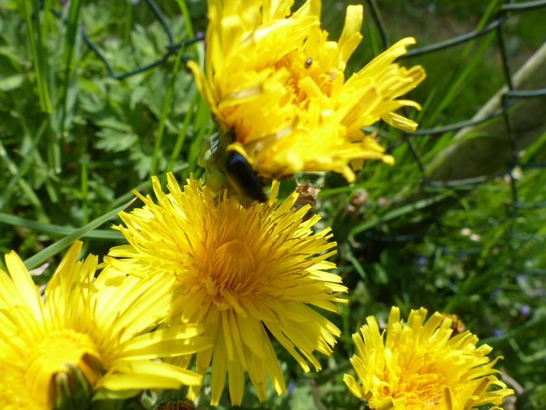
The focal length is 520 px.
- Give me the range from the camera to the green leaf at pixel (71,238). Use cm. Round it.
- ~9 cm
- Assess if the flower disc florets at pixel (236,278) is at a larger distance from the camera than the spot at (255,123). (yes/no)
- yes
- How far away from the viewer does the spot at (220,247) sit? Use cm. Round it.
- ~9 cm
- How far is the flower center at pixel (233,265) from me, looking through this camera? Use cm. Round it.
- ~9 cm
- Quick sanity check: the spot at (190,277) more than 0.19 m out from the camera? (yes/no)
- no
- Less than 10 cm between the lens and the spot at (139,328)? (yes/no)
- yes
